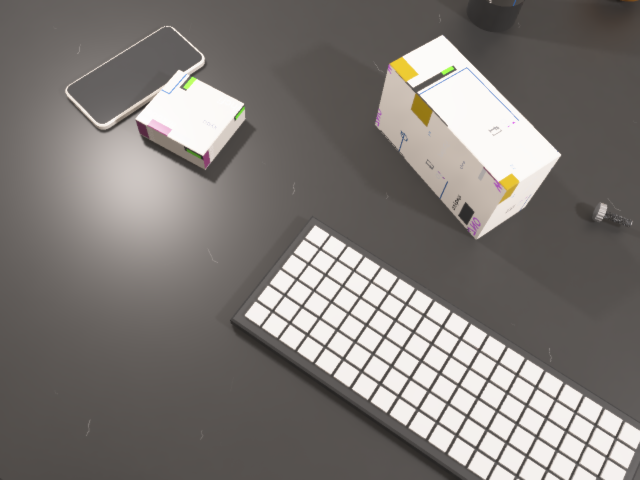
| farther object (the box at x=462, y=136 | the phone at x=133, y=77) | phone |
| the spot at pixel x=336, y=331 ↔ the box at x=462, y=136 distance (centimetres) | 21 |
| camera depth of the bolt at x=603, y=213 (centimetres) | 67 |
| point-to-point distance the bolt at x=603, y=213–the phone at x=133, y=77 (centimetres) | 50 |
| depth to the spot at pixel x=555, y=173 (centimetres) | 71 |
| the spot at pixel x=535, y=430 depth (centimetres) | 57 |
